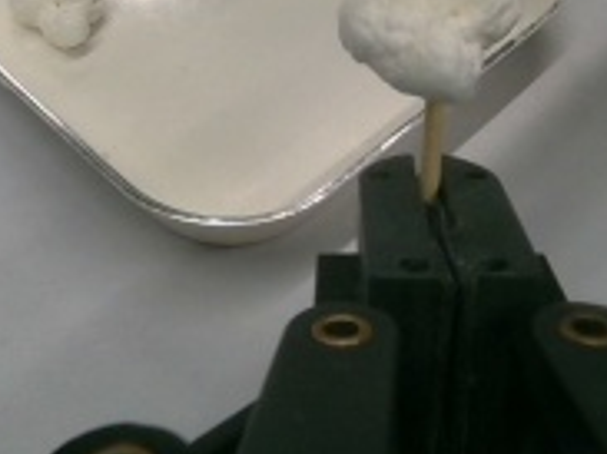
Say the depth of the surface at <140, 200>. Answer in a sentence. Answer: The depth is 149 mm.
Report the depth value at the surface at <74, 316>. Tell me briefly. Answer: Depth: 152 mm.
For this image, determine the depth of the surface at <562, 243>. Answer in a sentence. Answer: The depth is 171 mm.
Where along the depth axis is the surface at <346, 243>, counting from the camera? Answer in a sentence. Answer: That's 167 mm.
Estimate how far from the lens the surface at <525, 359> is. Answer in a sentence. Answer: The camera is 72 mm from the surface at <525, 359>.
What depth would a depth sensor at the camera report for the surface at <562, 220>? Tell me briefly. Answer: Roughly 175 mm.
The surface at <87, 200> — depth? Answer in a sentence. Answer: Its depth is about 170 mm.
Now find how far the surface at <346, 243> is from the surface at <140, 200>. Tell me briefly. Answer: Somewhere around 48 mm.
